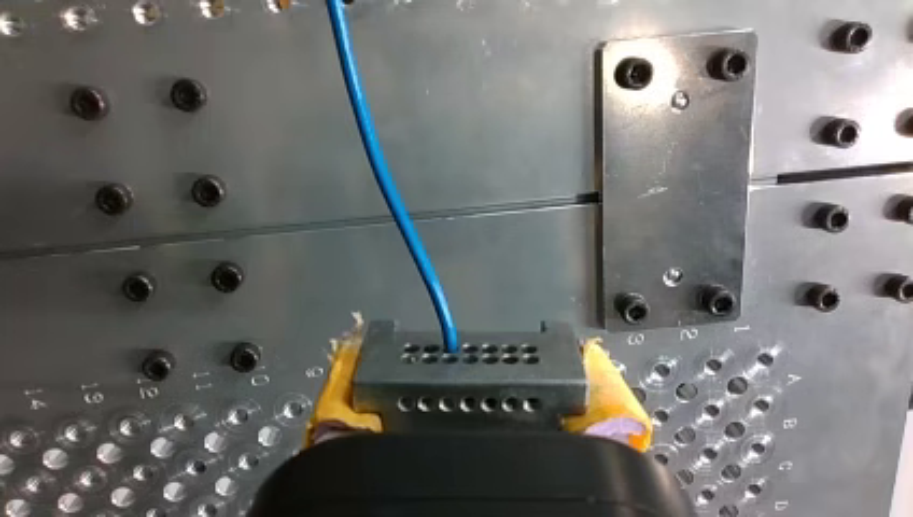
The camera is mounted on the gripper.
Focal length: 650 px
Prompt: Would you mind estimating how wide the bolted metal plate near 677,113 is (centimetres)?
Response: That'd be about 4.8 cm.

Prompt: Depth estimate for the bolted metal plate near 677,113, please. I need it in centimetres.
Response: Roughly 21.2 cm.

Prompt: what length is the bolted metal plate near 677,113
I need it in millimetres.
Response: Probably 98 mm.

